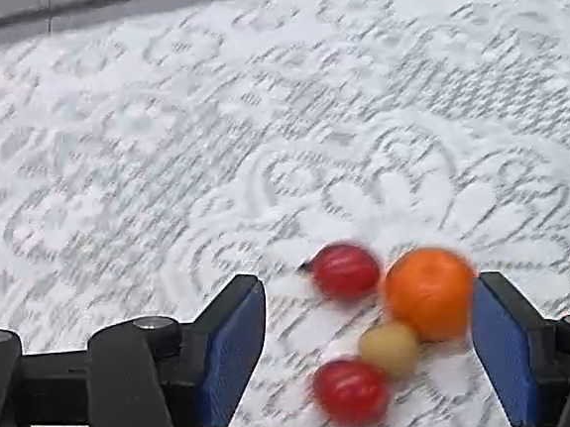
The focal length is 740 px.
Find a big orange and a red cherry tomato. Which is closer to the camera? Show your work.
Big orange: at (430, 282), depth ~ 31.4 cm
Red cherry tomato: at (353, 389), depth ~ 28.0 cm
Depths: 28.0 < 31.4
Closer to the camera: red cherry tomato
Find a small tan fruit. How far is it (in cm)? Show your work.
Position in the image: (392, 345)
Edge pixels: (366, 331), (417, 362)
Apparent size = sqrt((417 - 366)**2 + (362 - 331)**2) = 60 px
Actual size ~ 2.6 cm
Depth = focal length * actual size / apparent size = 740 * 2.6 / 60 = 32.1 cm
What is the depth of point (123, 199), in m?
0.408
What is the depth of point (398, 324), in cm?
31.2
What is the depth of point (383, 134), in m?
0.457
